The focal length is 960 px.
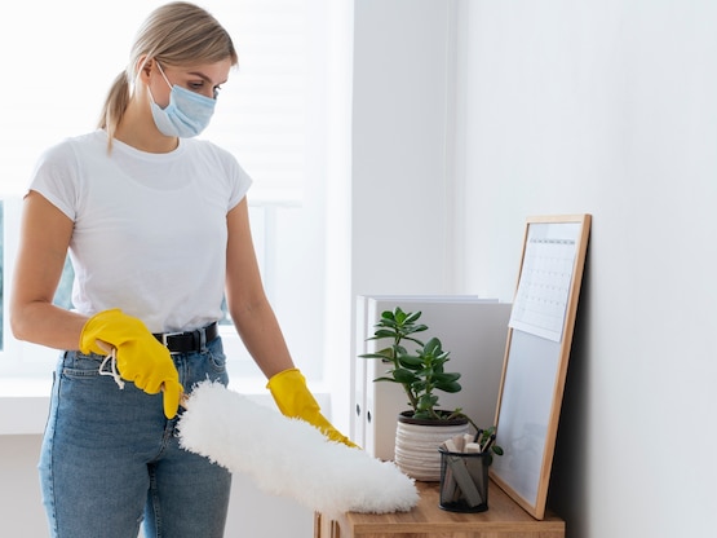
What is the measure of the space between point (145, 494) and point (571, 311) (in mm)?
753

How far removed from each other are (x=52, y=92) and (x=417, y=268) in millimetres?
1255

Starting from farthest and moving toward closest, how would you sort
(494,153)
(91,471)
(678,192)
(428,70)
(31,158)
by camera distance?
(31,158), (428,70), (494,153), (91,471), (678,192)

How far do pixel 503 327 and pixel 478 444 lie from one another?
327mm

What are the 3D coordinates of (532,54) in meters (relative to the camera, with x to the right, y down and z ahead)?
(0.32, -0.39, 1.74)

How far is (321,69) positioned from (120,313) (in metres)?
1.69

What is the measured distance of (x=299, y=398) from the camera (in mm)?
1695

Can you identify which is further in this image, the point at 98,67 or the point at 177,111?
the point at 98,67

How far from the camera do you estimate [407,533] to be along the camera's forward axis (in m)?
1.30

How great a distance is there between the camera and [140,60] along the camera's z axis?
5.25ft

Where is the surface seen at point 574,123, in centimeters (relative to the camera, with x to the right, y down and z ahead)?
(34, -23, 151)

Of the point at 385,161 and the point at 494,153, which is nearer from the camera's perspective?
the point at 494,153

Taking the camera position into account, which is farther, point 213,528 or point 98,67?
point 98,67

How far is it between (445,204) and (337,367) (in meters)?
0.54

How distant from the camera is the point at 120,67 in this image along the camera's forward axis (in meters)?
2.90

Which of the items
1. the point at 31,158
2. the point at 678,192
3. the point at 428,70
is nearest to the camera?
the point at 678,192

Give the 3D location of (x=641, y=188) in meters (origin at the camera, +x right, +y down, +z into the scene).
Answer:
(0.37, -0.11, 1.25)

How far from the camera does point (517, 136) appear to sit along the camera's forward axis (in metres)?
1.83

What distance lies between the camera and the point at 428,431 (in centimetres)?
155

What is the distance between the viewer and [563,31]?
1.57 metres

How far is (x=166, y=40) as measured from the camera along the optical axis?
62.1 inches

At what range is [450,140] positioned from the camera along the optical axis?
2.41 m

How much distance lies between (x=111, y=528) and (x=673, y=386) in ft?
2.97
